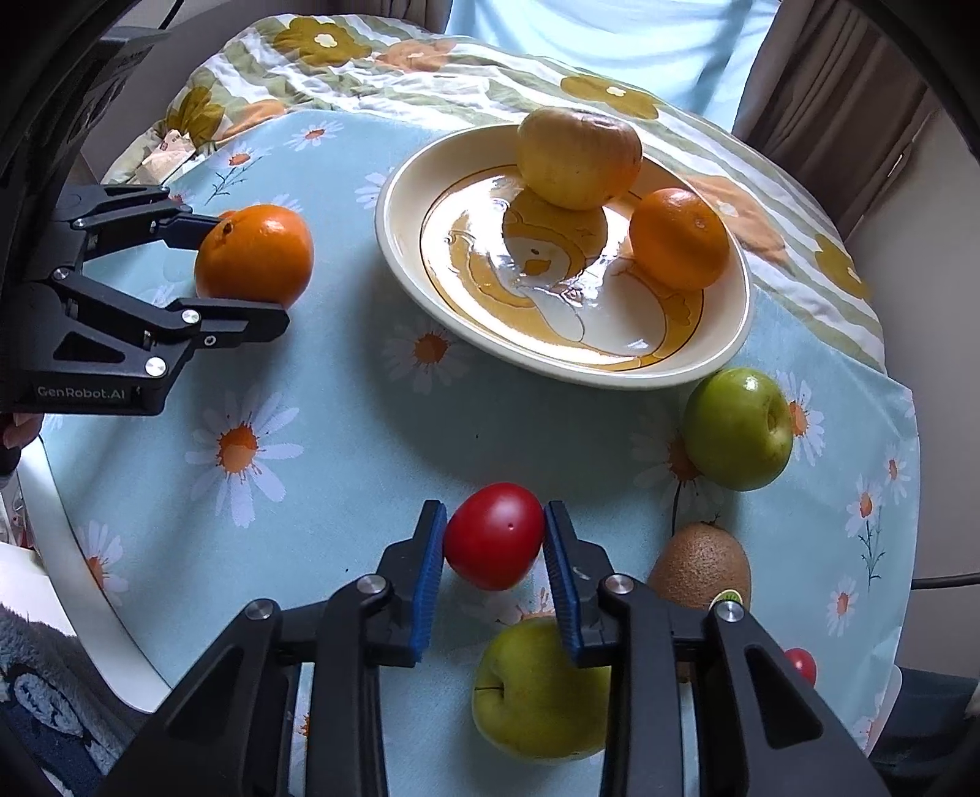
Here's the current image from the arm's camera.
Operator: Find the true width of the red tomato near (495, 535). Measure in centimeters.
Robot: 2.7
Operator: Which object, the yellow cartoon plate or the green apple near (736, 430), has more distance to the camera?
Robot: yellow cartoon plate
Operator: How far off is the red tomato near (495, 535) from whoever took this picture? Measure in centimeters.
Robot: 10.2
